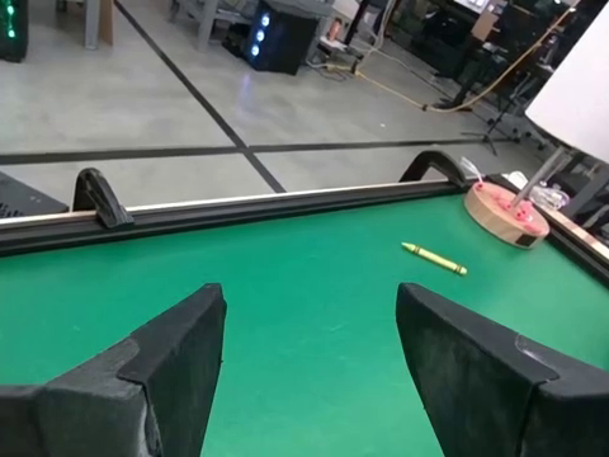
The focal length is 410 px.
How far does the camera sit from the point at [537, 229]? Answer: 0.611 m
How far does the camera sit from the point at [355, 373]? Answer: 0.325 m
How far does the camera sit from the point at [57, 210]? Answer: 0.559 m
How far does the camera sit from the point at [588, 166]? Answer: 2.182 m
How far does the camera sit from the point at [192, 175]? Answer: 1.294 m
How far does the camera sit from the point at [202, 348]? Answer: 0.082 m
